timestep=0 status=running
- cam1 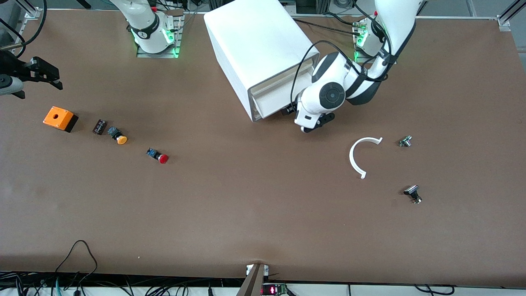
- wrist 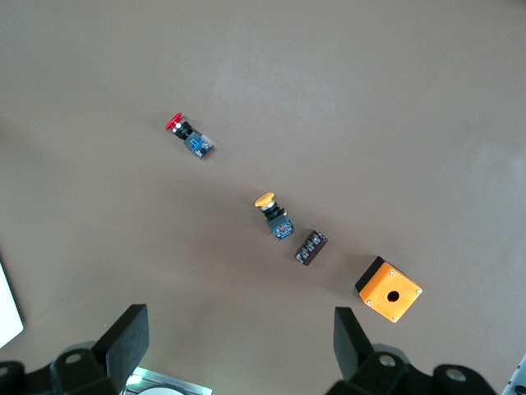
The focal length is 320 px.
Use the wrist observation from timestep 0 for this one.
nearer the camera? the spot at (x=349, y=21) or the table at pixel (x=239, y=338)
spot at (x=349, y=21)
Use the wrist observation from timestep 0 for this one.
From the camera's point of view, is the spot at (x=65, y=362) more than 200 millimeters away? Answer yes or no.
no
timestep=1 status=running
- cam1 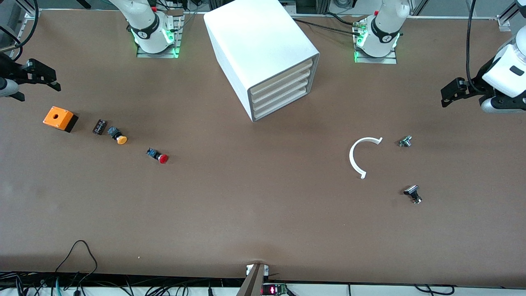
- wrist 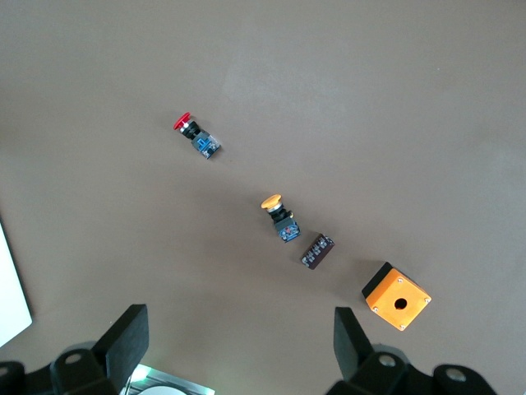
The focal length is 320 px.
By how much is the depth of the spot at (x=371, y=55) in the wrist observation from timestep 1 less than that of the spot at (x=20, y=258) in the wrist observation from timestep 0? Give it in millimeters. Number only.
84
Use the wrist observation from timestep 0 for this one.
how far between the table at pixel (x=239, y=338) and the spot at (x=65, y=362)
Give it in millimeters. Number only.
576
